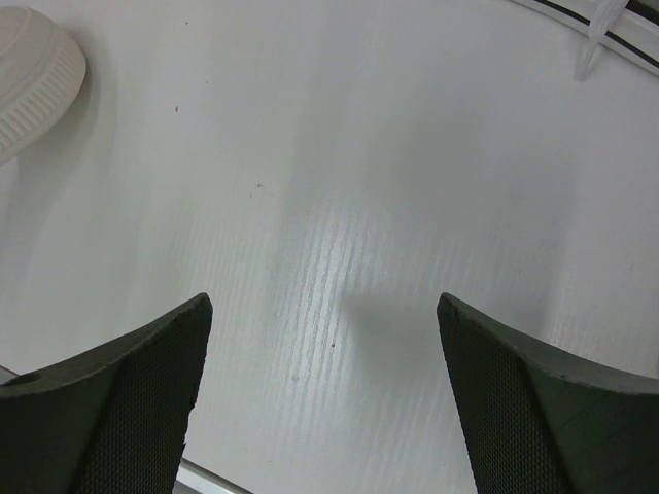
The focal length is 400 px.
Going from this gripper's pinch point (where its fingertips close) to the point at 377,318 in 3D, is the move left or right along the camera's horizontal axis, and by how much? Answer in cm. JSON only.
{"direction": "right", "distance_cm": 2.7}

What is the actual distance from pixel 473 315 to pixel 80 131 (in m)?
0.29

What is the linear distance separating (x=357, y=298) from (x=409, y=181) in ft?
0.21

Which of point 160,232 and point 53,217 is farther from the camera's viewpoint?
point 53,217

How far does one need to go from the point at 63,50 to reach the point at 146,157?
0.09 m

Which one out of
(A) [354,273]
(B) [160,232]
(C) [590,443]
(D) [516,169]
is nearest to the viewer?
(C) [590,443]

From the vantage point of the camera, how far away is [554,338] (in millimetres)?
173

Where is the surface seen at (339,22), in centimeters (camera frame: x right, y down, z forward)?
(0.6, -12.5, 22.0)

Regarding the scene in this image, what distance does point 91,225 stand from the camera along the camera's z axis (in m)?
0.27

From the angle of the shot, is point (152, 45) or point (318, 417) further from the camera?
point (152, 45)

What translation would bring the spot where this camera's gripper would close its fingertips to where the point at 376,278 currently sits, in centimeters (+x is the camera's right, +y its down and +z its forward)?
(2.6, -0.6, 5.3)

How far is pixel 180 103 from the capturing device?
255 millimetres

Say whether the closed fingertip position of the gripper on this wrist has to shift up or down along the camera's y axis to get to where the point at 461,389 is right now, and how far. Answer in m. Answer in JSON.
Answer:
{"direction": "down", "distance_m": 0.023}

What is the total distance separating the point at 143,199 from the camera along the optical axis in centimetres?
26.0

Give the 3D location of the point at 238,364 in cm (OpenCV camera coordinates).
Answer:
(-5.0, 6.6, 22.6)

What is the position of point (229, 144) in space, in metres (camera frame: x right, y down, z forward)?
(-0.059, -0.062, 0.240)

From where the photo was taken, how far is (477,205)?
0.617 ft

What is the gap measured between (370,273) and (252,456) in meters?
0.12

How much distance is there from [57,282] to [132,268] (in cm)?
7.0

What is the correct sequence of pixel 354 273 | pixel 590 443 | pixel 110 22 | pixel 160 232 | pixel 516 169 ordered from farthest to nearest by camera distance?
pixel 110 22 → pixel 160 232 → pixel 354 273 → pixel 516 169 → pixel 590 443

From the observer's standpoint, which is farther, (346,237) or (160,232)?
(160,232)

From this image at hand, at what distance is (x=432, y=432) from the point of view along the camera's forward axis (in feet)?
0.61

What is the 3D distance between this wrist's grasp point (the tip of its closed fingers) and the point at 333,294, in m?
0.06

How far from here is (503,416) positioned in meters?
0.09

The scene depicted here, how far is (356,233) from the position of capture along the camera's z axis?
208mm

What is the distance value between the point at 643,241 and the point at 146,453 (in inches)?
7.63

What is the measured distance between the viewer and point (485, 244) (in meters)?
0.19
